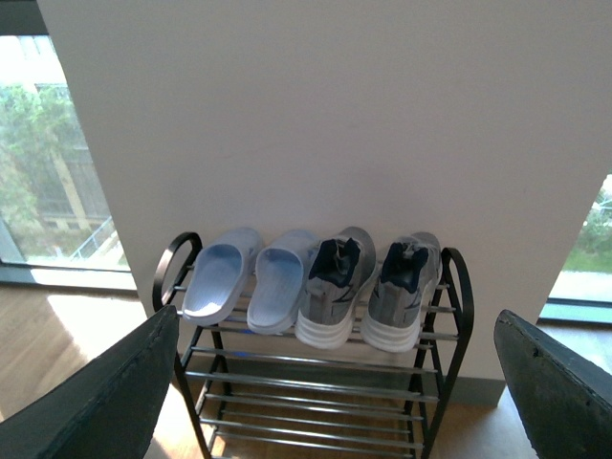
Q: Estimate the camera's range to the wall located at <316, 124>. Roughly is fine.
A: 55 centimeters or so.
Q: How far is the spot at <242, 73> to the spot at <197, 414>? Roughly is fine.
A: It's about 67 centimeters.
Q: Tell me how far into the scene the spot at <468, 59> sits, measured from the camera. Roughly is fine.
A: 49 centimeters from the camera.
